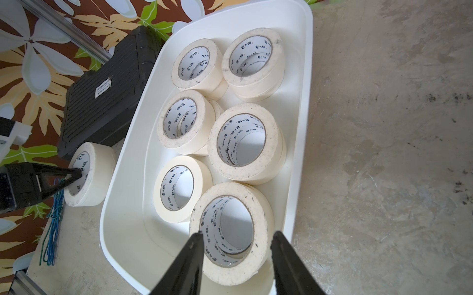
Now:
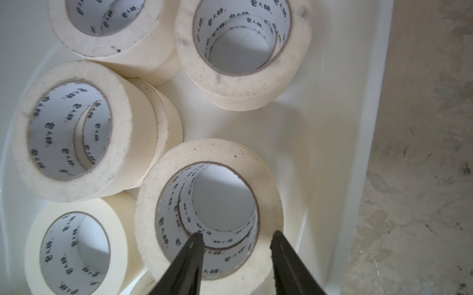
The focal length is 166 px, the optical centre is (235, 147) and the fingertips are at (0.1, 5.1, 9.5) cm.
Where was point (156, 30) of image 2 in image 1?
[213, 70]
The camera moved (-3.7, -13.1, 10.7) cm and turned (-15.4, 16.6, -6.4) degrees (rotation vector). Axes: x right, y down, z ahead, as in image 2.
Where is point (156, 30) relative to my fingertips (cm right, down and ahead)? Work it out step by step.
Match in image 1: (213, 70)
Lens distortion: small, but non-square pixels can throw off triangulation
Estimated depth ≈ 14.5 cm
Right of the camera ≈ -6.9 cm
Down from the camera ≈ -9.5 cm
Offset = (right, down, depth) - fingertips = (-6.9, -9.5, 14.5) - (0.1, 5.1, 9.5) = (-7.0, -14.6, 5.0) cm
Would the fingertips close on that exact spot? no
